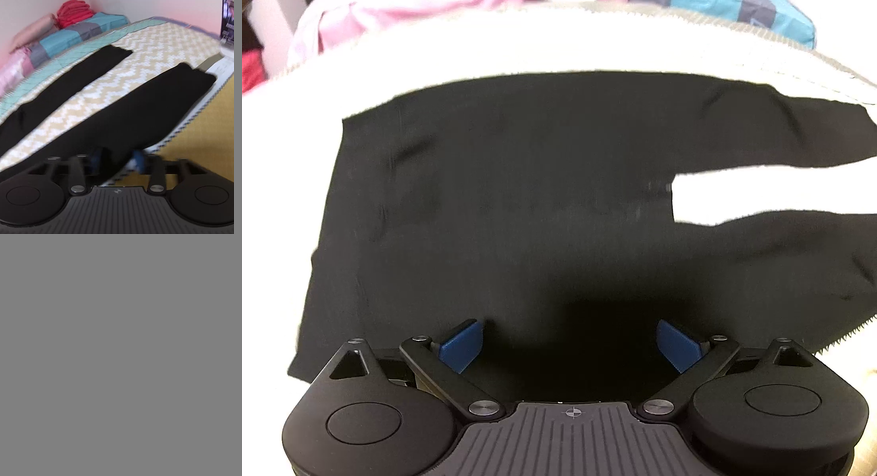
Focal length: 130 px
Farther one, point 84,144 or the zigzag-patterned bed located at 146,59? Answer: The zigzag-patterned bed located at 146,59
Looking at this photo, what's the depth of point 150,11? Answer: 25 in
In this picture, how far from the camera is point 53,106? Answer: 10 in
